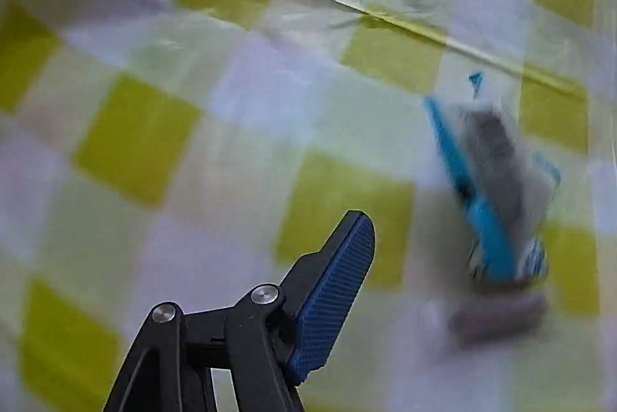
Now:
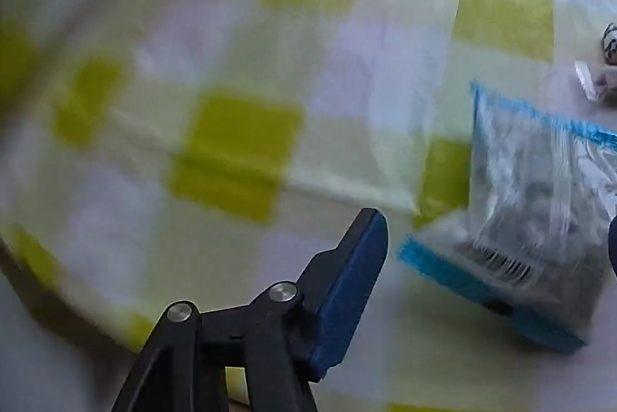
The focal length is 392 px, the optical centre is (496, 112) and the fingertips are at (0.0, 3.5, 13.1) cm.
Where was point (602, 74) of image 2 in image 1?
[463, 311]
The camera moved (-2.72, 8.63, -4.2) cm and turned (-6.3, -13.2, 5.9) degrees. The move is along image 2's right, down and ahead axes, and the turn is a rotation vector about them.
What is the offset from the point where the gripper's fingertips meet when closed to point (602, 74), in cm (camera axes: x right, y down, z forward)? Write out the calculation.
Same point in image 1: (463, 311)
Lens distortion: too large to triangulate
Depth by eye ≈ 19.8 cm
Right of the camera ≈ 5.6 cm
Down from the camera ≈ -2.0 cm
From the fingertips = (right, down, depth) - fingertips = (5.6, -2.0, 19.8) - (0.0, 3.5, 13.1) = (5.6, -5.5, 6.7) cm
Would closing now pinch that exact spot? no
